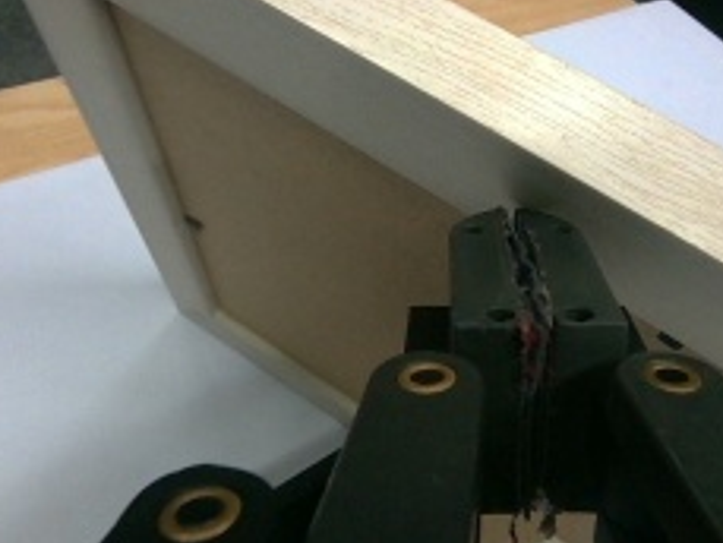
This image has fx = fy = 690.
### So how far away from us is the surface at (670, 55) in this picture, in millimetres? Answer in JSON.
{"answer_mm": 464}

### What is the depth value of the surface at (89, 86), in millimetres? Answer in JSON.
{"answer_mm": 192}

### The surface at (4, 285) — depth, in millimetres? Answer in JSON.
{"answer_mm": 295}

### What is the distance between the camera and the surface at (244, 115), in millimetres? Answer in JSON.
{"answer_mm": 168}

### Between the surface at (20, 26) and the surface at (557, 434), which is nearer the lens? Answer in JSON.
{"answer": "surface at (557, 434)"}

